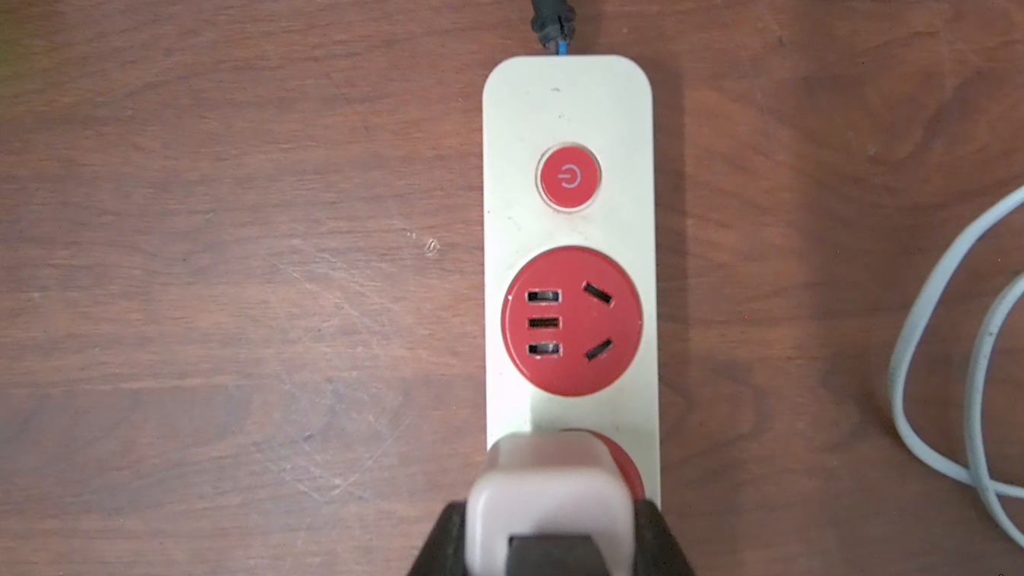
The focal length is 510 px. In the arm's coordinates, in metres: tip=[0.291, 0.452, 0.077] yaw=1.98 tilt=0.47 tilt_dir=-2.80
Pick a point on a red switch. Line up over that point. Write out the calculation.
Red switch: at (570, 176)
Going straight down, the gripper lands at: (557, 535)
Error right in the image ≈ 0.004 m
Error up in the image ≈ 0.068 m
Image right, in the arm's axes = (cos(yaw), sin(yaw)) = (cos(1.98), sin(1.98)) = (-0.398, 0.917)
Image up, in the arm's axes = (-sin(yaw), cos(yaw)) = (-0.917, -0.398)
Move = error right × image right + error up × image up = 0.004 × (-0.398, 0.917) + 0.068 × (-0.917, -0.398) = (-0.064, -0.023) m
Goal = tip + move = (0.291, 0.452) + (-0.064, -0.023) = (0.227, 0.429) m
Length of the move = √((-0.064)² + (-0.023)²) = 0.068 m
Already lined up (within 0.02 m)? 0.068 ≥ 0.02, so no
